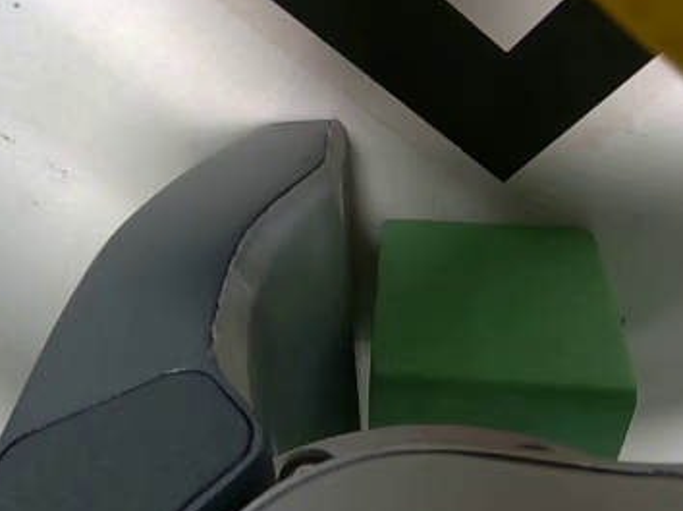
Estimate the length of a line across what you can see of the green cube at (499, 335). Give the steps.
True span ≈ 3.9 cm
Endpoints: (372, 326), (626, 345)
Apparent span = √((626 − 372)² + (345 − 326)²) = 255 px
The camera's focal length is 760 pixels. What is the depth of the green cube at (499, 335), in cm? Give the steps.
Distance from the camera = focal length × true span ÷ apparent span = 760 × 3.9 ÷ 255 = 11.6 cm
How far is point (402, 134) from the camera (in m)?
0.133
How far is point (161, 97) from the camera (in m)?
0.133
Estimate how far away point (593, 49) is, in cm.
12.1
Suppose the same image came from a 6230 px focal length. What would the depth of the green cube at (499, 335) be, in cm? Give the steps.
Distance from the camera = focal length × true span ÷ apparent span = 6230 × 3.9 ÷ 255 = 95.3 cm
